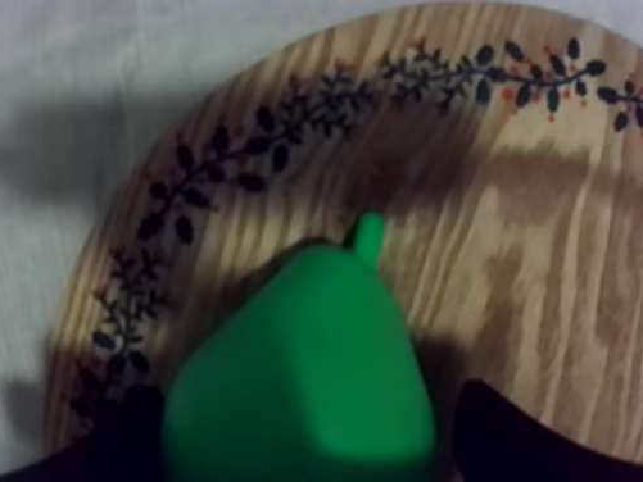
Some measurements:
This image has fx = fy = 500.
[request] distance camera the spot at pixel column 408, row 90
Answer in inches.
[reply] 5.4 in.
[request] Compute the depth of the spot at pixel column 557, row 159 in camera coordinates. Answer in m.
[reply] 0.140 m.
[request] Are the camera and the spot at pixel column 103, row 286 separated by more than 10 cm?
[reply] Yep.
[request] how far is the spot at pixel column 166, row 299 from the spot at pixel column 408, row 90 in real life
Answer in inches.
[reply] 3.6 in.
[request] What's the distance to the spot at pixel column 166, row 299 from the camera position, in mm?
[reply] 138 mm.
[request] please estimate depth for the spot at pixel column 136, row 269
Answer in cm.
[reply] 13.8 cm.
